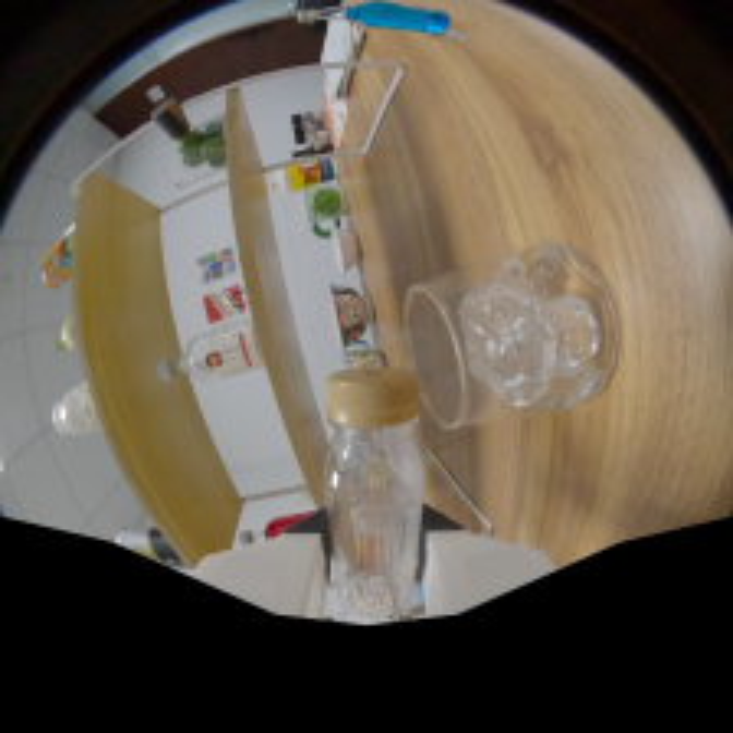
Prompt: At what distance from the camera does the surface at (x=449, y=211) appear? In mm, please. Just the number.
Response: 196

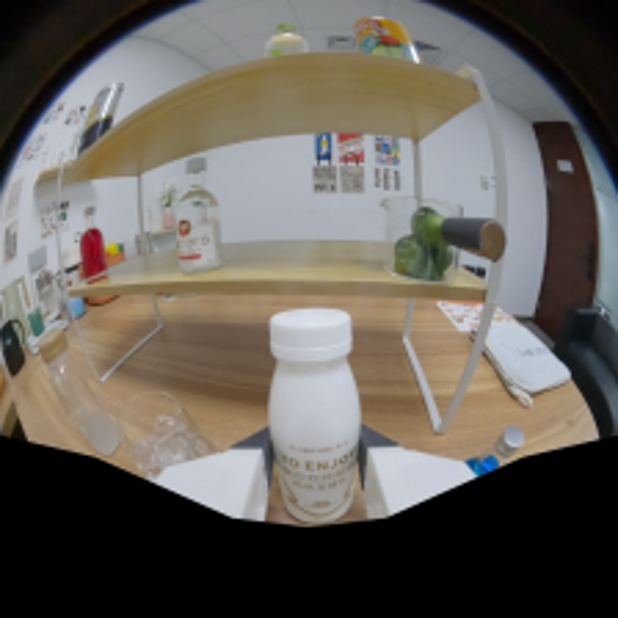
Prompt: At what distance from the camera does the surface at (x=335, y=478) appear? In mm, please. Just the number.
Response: 97

